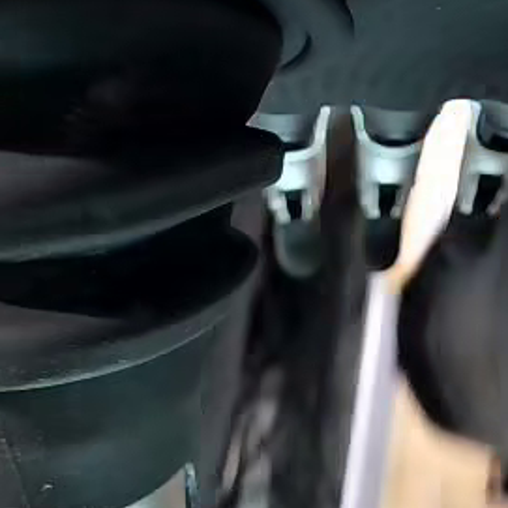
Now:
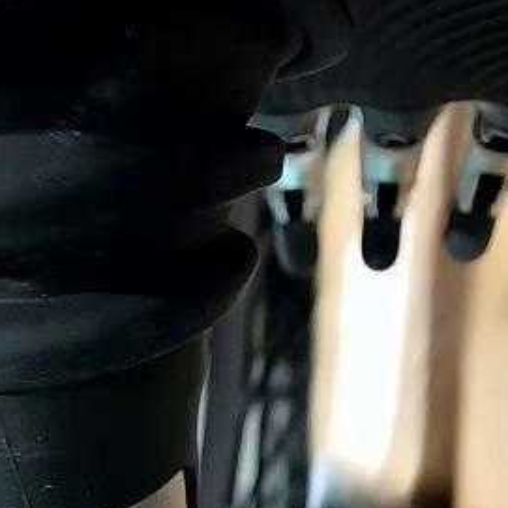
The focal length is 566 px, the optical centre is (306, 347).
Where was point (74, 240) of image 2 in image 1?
on the gripper
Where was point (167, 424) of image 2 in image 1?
on the gripper
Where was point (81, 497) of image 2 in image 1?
on the gripper
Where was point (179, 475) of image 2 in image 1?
on the gripper
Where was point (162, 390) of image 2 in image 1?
on the gripper
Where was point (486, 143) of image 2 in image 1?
on the gripper
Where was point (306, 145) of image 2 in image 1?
on the gripper
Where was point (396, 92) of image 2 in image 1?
on the gripper
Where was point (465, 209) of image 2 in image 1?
on the gripper
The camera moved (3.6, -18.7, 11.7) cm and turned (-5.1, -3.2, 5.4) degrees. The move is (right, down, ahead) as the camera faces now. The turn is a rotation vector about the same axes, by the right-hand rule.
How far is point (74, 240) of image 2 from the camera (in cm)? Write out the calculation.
Match in image 1: it moves with the camera, so can't triangulate
Estimated depth: about 5.3 cm
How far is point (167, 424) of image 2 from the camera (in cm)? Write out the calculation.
Match in image 1: it moves with the camera, so can't triangulate
Estimated depth: about 7.6 cm
